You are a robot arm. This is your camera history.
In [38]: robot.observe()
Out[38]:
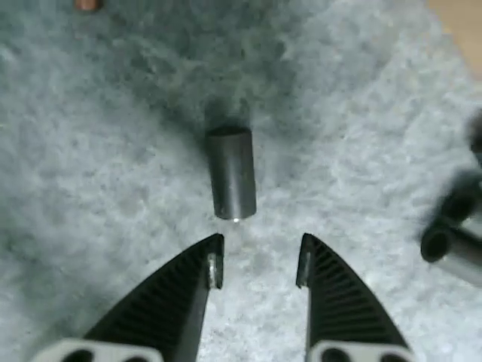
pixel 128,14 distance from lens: 4.9 in.
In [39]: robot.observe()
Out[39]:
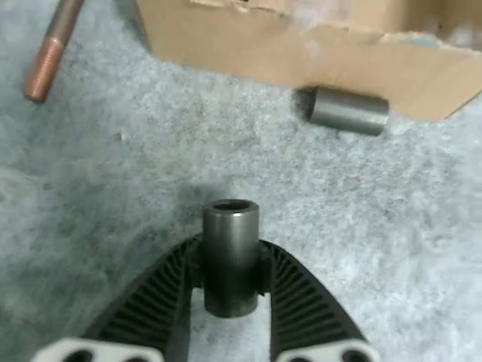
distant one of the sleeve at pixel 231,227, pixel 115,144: Pixel 115,144.
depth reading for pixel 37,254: 5.4 in.
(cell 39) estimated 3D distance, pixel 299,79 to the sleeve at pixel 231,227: 3.6 in.
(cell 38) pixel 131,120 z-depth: 5.4 in.
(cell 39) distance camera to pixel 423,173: 6.5 in.
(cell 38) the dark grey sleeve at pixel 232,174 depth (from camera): 5.3 in.
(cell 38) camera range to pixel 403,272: 6.5 in.
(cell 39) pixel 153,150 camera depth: 6.2 in.
